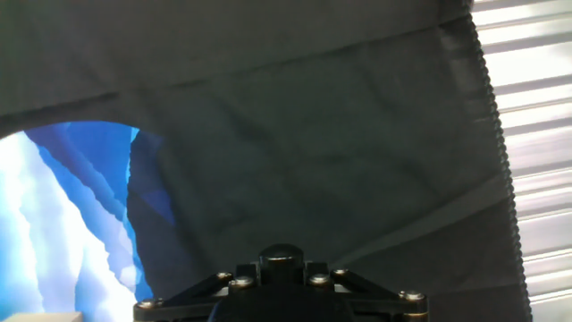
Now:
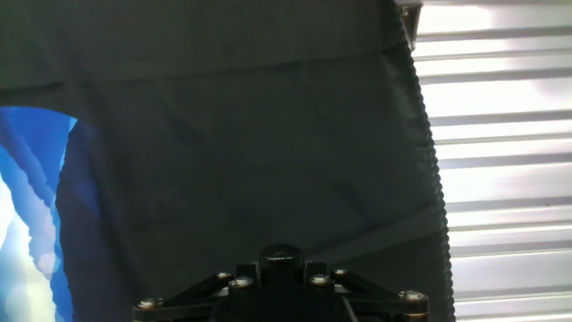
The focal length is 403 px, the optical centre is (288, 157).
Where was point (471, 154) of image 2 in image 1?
[531, 120]
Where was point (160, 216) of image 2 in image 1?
[235, 216]
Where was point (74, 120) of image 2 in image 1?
[136, 129]
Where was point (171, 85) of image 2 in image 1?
[228, 83]
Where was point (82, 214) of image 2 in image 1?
[157, 223]
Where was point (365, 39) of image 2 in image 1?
[421, 14]
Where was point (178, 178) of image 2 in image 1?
[248, 177]
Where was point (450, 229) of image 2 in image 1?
[516, 195]
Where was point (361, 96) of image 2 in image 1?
[422, 73]
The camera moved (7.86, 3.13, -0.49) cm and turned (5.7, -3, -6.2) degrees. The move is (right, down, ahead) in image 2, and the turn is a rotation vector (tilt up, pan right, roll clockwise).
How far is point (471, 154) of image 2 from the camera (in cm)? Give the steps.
In image 1: (531, 120)
Lens distortion: small
With the camera's turn undone = (531, 120) rotated by (-5.7, 3, 6.2) degrees = (561, 188)
Parallax in x = 561 - 471 = 90 px
Pixels from centre = 561 - 288 = 273 px
Depth = (focal length * move right - pixels from centre * move ahead) / parallax = (403 * 7.86 - 273 * (-0.49)) / 90 = (3167.58 - (-133.77)) / 90 = 3301.35 / 90 = 36.7 cm
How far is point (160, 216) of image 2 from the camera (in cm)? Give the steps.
In image 1: (235, 216)
Lens distortion: small
With the camera's turn undone = (235, 216) rotated by (-5.7, 3, 6.2) degrees = (247, 252)
Parallax in x = 247 - 160 = 87 px
Pixels from centre = 247 - 288 = -41 px
Depth = (focal length * move right - pixels from centre * move ahead) / parallax = (403 * 7.86 - (-41) * (-0.49)) / 87 = (3167.58 - 20.09) / 87 = 3147.49 / 87 = 36.2 cm
